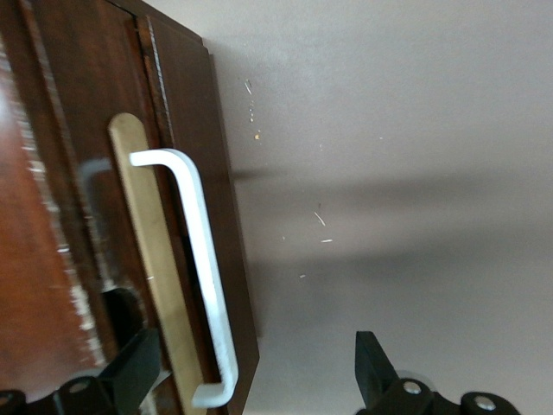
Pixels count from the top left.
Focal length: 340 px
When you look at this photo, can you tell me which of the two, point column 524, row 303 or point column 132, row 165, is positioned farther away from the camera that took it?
Point column 524, row 303
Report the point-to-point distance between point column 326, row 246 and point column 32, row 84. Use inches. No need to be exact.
11 inches
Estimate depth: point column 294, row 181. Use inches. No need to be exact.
13 inches
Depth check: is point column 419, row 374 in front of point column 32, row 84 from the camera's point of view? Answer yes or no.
No
